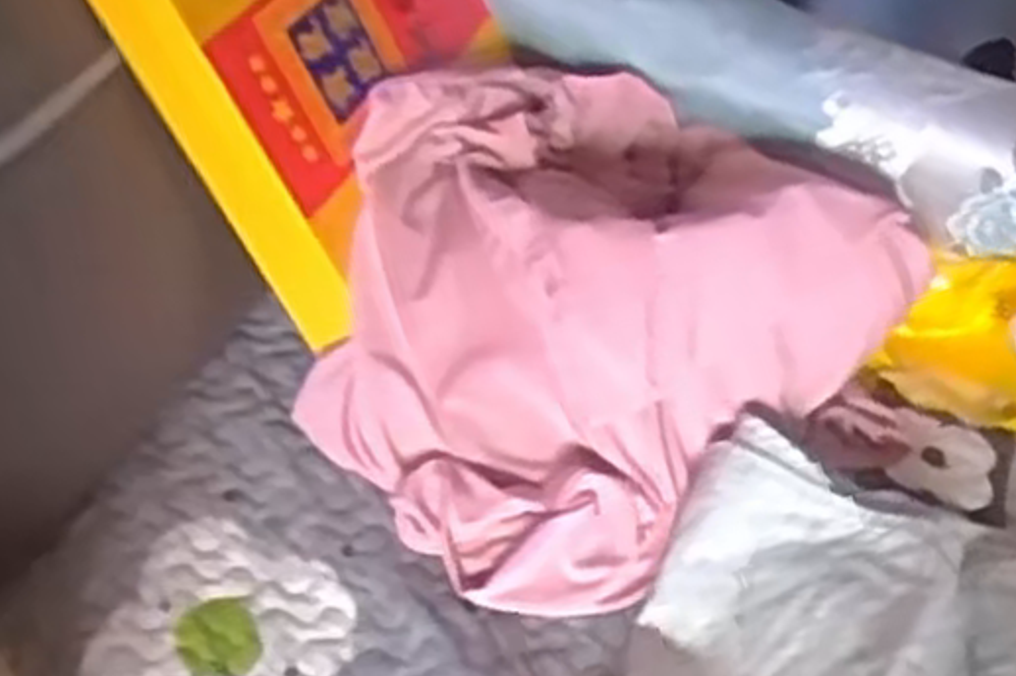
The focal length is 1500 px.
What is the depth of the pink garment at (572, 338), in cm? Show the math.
Endpoints: (350, 274), (929, 274)
Real span ≈ 28.2 cm
Apparent span = 929 - 350 = 579 px
Depth = focal length × real span / apparent span = 1500 × 28.2 / 579 = 73.1 cm
